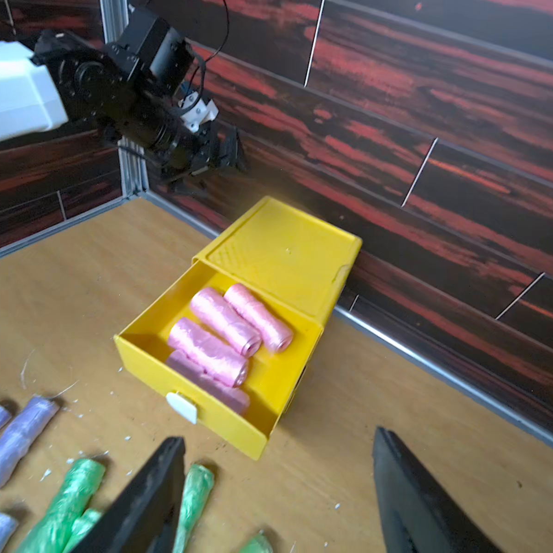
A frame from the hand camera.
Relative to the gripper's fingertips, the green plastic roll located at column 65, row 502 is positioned 24.2 cm to the left, 29.2 cm down and 14.6 cm forward.
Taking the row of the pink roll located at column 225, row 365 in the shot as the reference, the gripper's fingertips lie below it.
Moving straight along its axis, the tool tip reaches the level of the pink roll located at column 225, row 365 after 21.3 cm.
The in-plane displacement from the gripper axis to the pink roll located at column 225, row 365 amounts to 5.7 cm to the left and 16.0 cm down.
